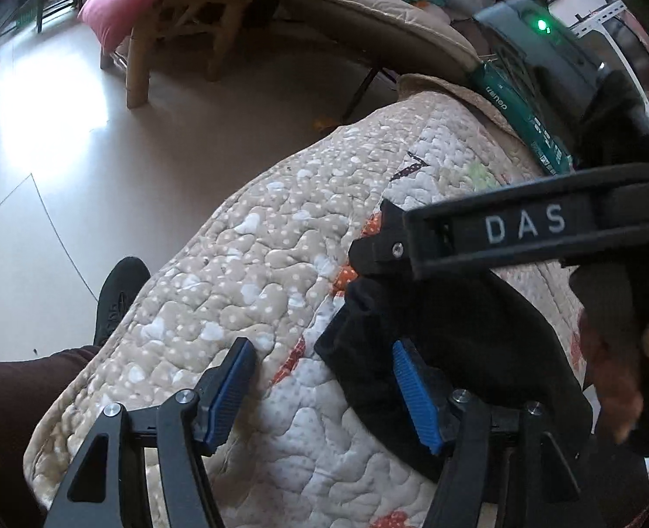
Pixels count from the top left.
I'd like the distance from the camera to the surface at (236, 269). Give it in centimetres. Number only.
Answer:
14.6
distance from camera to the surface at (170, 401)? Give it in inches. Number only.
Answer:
2.6
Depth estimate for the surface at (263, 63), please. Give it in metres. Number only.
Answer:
0.713
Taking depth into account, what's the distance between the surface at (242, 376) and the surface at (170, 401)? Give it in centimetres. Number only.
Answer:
3.5
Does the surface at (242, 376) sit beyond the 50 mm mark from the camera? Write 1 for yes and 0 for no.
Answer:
1
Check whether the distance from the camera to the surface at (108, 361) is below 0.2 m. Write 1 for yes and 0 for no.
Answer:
1
